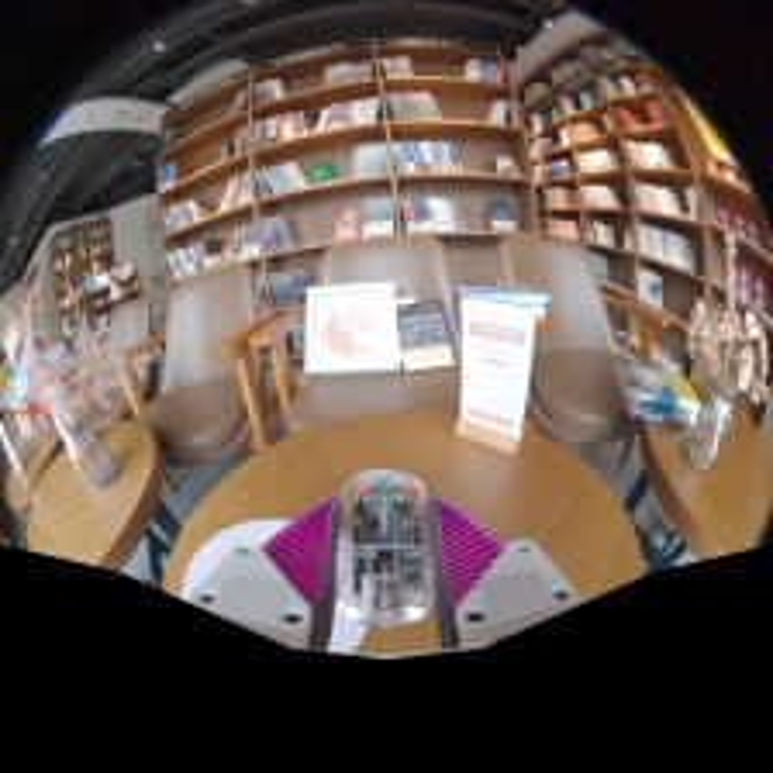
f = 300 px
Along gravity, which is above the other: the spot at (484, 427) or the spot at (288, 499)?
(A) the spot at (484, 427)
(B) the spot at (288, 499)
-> A
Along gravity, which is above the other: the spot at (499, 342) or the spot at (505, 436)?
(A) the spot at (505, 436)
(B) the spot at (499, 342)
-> B
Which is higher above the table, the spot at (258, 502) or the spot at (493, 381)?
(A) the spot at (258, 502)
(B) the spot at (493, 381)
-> B
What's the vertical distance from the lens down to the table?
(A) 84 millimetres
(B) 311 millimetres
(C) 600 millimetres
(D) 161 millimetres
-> B
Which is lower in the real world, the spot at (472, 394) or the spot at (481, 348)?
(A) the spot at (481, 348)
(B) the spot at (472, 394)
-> B
